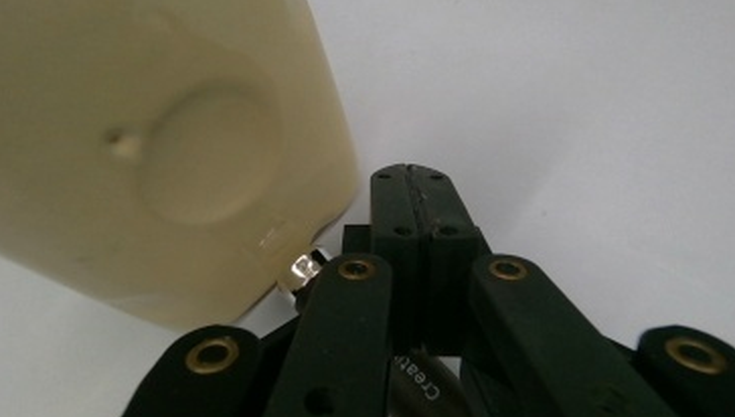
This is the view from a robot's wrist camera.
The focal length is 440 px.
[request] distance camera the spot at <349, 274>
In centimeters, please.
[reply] Depth: 7.1cm.
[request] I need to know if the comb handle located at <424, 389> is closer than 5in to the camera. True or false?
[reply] True
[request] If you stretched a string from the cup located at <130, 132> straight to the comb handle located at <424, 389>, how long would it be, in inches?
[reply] Roughly 3.0in.
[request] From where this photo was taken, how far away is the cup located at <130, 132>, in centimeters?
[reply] The camera is 7.7cm from the cup located at <130, 132>.
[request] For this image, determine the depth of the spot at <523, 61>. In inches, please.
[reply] It's about 6.9in away.
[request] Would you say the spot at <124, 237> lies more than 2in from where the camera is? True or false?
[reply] True
